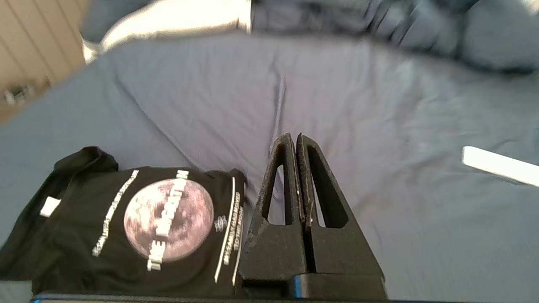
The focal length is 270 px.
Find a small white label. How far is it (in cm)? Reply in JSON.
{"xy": [51, 202], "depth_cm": 42.2}
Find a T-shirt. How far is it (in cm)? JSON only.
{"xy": [137, 237], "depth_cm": 39.5}
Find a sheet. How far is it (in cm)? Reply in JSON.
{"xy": [188, 101], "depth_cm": 67.3}
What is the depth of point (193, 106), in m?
0.658
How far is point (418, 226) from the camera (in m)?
0.430
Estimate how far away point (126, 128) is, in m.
0.600
